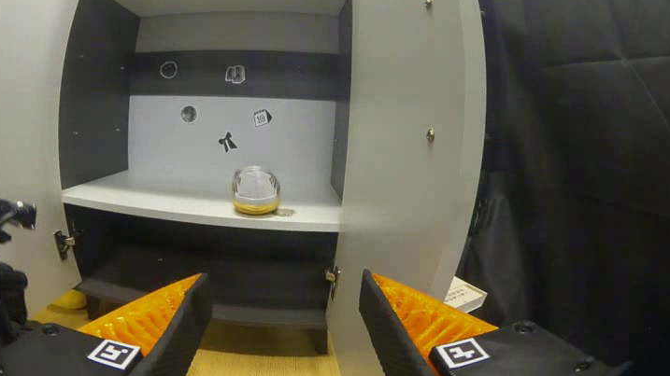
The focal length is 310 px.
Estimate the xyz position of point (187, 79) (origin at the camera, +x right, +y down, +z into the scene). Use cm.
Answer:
(-32.5, -27.1, 56.4)

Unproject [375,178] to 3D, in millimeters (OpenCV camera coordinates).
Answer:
(38, -9, 281)

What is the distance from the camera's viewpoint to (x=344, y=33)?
19.78 inches

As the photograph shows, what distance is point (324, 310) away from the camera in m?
0.464

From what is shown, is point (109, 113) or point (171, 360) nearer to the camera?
point (171, 360)

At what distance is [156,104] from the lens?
566mm

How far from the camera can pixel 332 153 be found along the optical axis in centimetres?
66.1

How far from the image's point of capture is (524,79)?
0.761 m

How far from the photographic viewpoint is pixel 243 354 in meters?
0.446

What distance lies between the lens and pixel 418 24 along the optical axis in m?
0.181

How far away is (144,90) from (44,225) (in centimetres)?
42.5

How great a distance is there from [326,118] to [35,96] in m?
0.571

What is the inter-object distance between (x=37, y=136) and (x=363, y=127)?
46.5 cm

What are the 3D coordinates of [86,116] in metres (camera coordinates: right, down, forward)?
(-0.453, -0.138, 0.392)

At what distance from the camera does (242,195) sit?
1.318ft

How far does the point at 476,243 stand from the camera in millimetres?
1074

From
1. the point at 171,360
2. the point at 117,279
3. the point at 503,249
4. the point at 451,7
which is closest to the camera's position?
the point at 171,360

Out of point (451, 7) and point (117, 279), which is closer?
point (451, 7)

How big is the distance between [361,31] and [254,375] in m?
0.608

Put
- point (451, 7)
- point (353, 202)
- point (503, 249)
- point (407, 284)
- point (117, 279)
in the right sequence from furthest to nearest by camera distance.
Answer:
1. point (503, 249)
2. point (117, 279)
3. point (353, 202)
4. point (407, 284)
5. point (451, 7)

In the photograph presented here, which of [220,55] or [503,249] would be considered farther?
[503,249]

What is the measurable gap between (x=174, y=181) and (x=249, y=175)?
25.4cm

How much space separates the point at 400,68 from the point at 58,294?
60.5 cm
